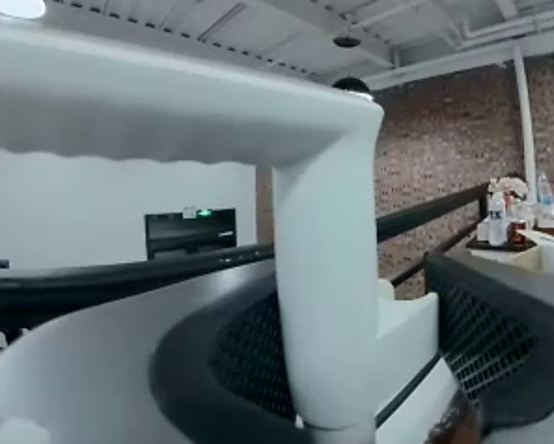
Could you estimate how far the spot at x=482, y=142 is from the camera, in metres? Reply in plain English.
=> Relative to the camera, the spot at x=482, y=142 sits at a depth of 2.705 metres.
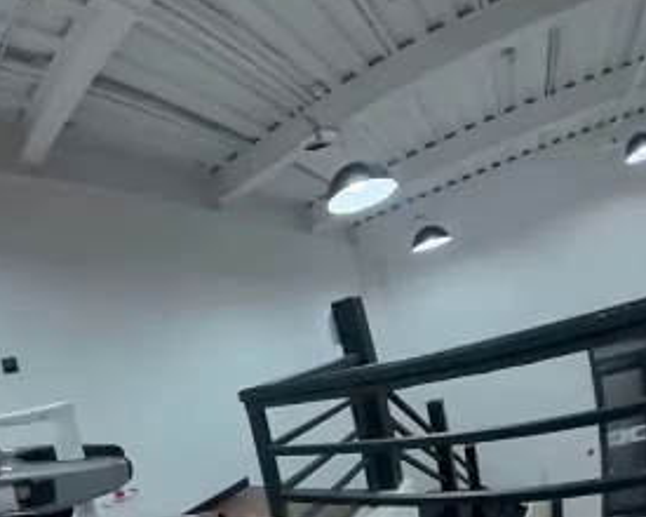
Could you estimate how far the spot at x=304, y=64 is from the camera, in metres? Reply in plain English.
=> Relative to the camera, the spot at x=304, y=64 sits at a depth of 2.596 metres.
